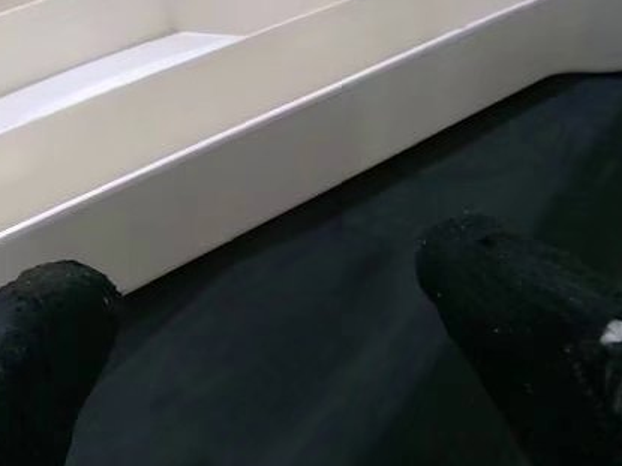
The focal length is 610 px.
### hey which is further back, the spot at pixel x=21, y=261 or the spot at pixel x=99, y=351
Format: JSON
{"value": "spot at pixel x=21, y=261"}

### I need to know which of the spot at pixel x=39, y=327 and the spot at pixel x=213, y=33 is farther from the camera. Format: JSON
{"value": "spot at pixel x=213, y=33"}

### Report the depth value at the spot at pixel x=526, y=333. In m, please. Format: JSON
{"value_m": 0.075}

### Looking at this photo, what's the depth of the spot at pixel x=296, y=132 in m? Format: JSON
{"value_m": 0.172}

